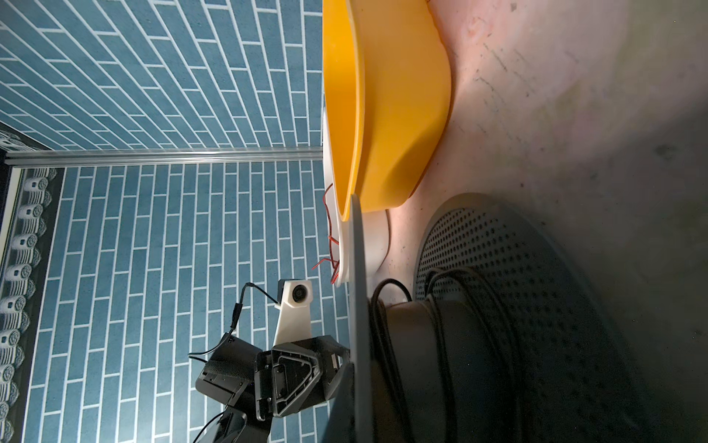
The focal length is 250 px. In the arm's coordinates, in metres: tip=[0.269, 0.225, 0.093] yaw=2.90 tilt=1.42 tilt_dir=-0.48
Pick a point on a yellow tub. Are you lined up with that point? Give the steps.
Yellow tub: pixel (387, 65)
Where the gripper would land if lowered straight down: (530, 351)
Offset right in the picture ≈ -0.068 m
Offset up in the picture ≈ 0.123 m
Picture right, in the arm's axes = (cos(yaw), sin(yaw)) = (cos(2.90), sin(2.90)) = (-0.971, 0.239)
Picture up, in the arm's axes = (-sin(yaw), cos(yaw)) = (-0.239, -0.971)
Move = offset right × picture right + offset up × picture up = -0.068 × (-0.971, 0.239) + 0.123 × (-0.239, -0.971) = (0.037, -0.136) m
Goal = tip + move = (0.269, 0.225) + (0.037, -0.136) = (0.306, 0.089) m
Length of the move = √(0.037² + (-0.136)²) = 0.141 m
Lined up (within 0.02 m)? 0.141 ≥ 0.02, so no
